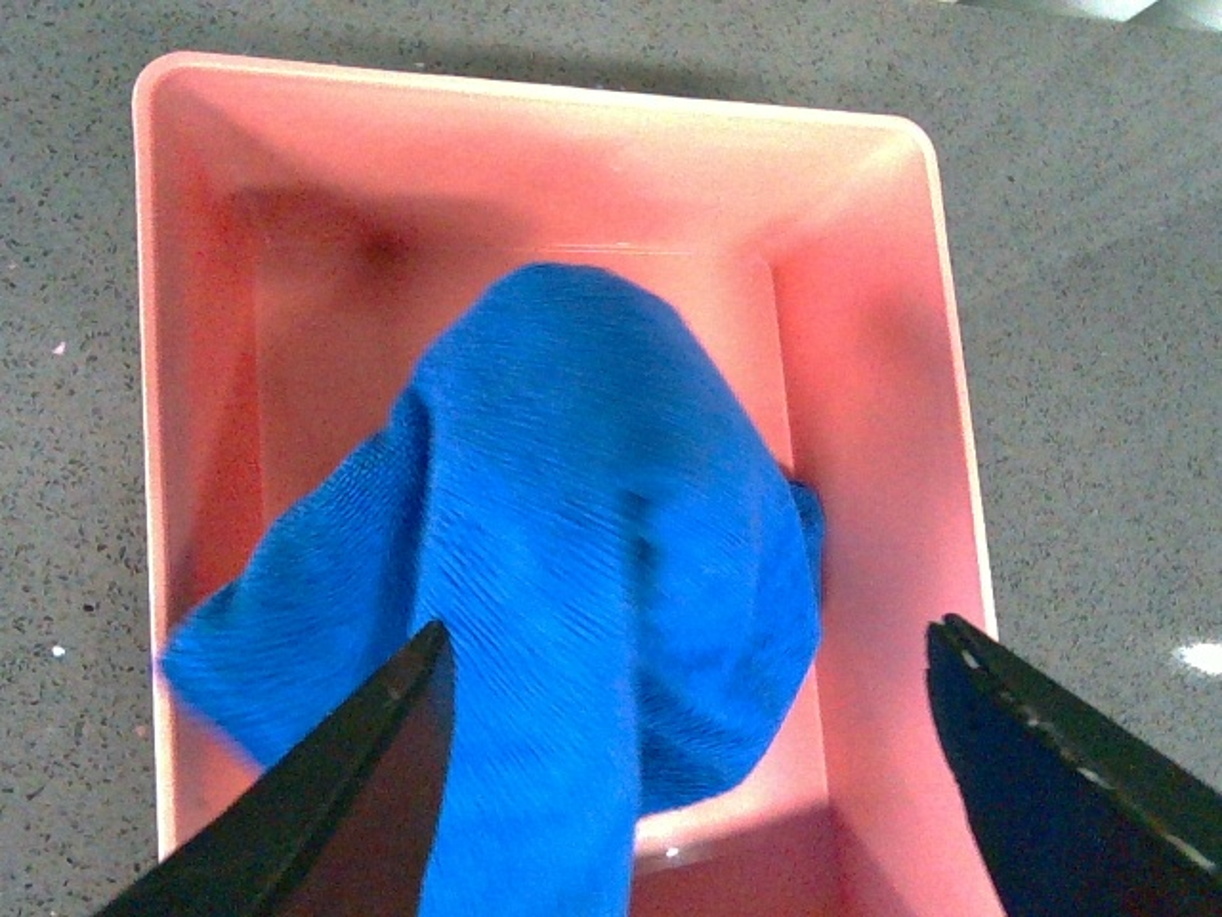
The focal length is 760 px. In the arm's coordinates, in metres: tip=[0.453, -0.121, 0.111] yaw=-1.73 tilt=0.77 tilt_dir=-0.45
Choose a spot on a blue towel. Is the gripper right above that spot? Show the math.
Blue towel: pixel (594, 554)
Spot straight below the gripper: (543, 631)
Offset right in the picture ≈ 0.012 m
Offset up in the picture ≈ 0.019 m
Picture right, in the arm's axes = (cos(yaw), sin(yaw)) = (cos(-1.73), sin(-1.73)) = (-0.159, -0.987)
Picture up, in the arm's axes = (-sin(yaw), cos(yaw)) = (0.987, -0.159)
Move = offset right * picture right + offset up * picture up = 0.012 * (-0.159, -0.987) + 0.019 * (0.987, -0.159) = (0.017, -0.015) m
Target = tip + move = (0.453, -0.121) + (0.017, -0.015) = (0.470, -0.136) m
Distance to move = sqrt(0.017^2 + (-0.015)^2) = 0.023 m
Lined up (within 0.02 m)? 0.023 >= 0.02, so no
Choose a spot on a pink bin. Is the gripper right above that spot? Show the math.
Pink bin: pixel (518, 155)
Spot straight below the gripper: (543, 631)
Offset right in the picture ≈ -0.005 m
Offset up in the picture ≈ 0.154 m
Picture right, in the arm's axes = (cos(yaw), sin(yaw)) = (cos(-1.73), sin(-1.73)) = (-0.159, -0.987)
Picture up, in the arm's axes = (-sin(yaw), cos(yaw)) = (0.987, -0.159)
Move = offset right * picture right + offset up * picture up = -0.005 * (-0.159, -0.987) + 0.154 * (0.987, -0.159) = (0.153, -0.020) m
Target = tip + move = (0.453, -0.121) + (0.153, -0.020) = (0.606, -0.141) m
Distance to move = sqrt(0.153^2 + (-0.020)^2) = 0.154 m
Lined up (within 0.02 m)? 0.154 >= 0.02, so no
